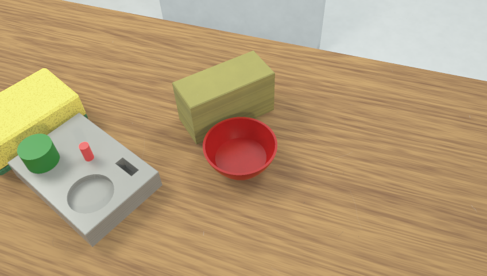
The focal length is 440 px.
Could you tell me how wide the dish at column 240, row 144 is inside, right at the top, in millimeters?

57

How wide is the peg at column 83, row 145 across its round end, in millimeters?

8

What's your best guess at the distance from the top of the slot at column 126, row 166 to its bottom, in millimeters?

13

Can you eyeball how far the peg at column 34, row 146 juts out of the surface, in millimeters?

18

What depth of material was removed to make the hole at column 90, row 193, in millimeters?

6

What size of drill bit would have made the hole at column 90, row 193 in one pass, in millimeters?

36

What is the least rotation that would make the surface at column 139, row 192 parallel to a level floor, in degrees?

90

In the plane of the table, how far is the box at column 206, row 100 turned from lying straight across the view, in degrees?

30

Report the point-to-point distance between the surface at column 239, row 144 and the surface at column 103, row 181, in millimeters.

116

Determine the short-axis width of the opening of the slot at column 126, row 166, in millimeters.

8

